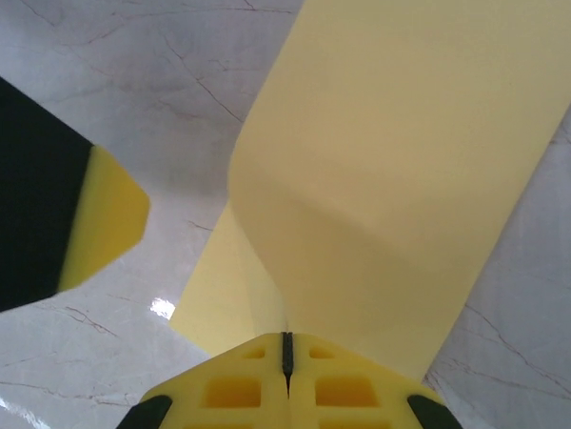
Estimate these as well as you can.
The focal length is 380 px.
The photo places the paper at [392, 174] at a depth of 0.142 metres.
The z-distance from the camera to pixel [242, 132] is 0.162 metres.
Pixel [101, 132] has a depth from the camera of 0.183 metres.
